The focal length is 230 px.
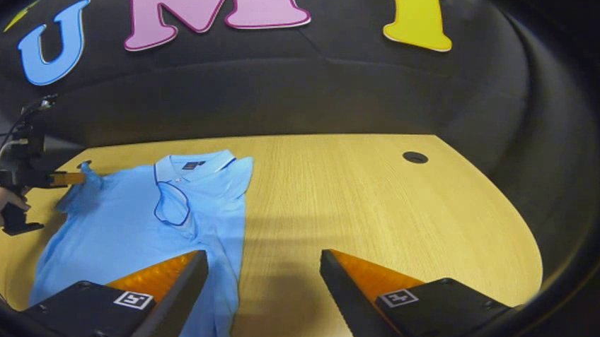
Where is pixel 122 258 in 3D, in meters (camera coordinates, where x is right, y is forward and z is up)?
(-0.249, 0.226, -0.153)

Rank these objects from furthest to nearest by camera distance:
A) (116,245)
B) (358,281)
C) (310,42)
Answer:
1. (310,42)
2. (116,245)
3. (358,281)

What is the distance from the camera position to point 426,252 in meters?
0.276

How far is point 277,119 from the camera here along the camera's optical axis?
56.0 centimetres

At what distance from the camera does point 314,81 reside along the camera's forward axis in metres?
0.483

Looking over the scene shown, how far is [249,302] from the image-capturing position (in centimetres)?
21.3

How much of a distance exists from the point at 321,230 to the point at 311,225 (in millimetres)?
19

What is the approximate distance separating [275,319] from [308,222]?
175mm

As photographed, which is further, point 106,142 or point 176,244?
point 106,142

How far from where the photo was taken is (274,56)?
42.8cm

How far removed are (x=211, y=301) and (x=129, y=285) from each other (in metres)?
0.155

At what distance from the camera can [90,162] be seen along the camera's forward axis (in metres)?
0.491

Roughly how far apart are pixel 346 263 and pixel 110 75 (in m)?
0.685

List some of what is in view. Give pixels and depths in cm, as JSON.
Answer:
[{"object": "shirt", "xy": [133, 231], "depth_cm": 27.7}, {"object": "table", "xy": [388, 217], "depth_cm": 34.3}, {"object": "sleeve", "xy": [87, 185], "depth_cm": 32.9}]

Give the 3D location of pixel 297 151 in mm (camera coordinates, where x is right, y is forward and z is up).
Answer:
(-5, 534, 46)

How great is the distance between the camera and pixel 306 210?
1.184ft

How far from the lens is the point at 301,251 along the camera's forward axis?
0.287 meters

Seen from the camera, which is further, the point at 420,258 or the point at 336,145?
the point at 336,145
